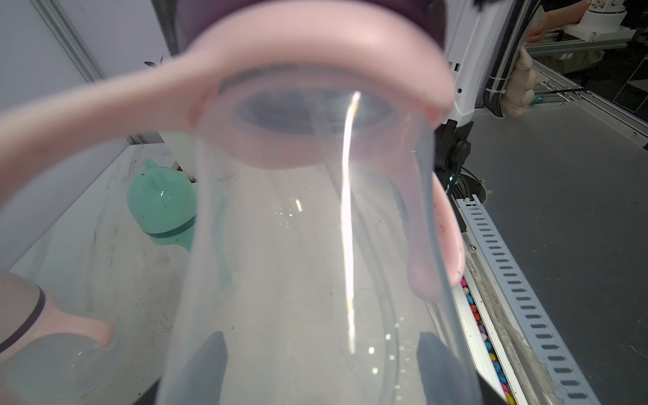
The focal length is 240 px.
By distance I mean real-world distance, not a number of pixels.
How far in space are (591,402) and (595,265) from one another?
18.8 centimetres

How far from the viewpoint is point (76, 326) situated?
240 millimetres

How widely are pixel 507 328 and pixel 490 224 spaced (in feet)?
0.54

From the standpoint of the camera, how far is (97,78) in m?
0.62

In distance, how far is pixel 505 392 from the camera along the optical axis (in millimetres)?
271

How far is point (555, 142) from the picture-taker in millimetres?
548

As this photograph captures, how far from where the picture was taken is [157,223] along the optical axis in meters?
0.26

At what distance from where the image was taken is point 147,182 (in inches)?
10.11

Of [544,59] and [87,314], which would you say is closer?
[87,314]

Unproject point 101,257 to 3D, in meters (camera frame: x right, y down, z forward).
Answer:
(-0.394, 0.092, 0.429)

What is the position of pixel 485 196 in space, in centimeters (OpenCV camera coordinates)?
(30.5, -1.1, 45.7)

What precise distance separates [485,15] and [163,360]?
545 millimetres

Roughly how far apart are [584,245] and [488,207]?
0.440ft

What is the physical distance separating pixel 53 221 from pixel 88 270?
223 mm

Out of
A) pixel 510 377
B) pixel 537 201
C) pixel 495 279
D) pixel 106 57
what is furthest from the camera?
pixel 106 57

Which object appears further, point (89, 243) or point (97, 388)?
point (89, 243)

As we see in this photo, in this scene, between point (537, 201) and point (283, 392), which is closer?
point (283, 392)

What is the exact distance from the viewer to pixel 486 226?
41.3 centimetres

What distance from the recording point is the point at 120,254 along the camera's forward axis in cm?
42.9

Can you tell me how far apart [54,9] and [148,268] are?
58.1 cm

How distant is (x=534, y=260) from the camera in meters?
0.37

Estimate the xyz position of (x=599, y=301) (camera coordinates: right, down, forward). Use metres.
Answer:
(0.367, 0.123, 0.321)

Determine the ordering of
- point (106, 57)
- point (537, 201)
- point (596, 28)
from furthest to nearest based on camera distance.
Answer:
point (596, 28), point (106, 57), point (537, 201)
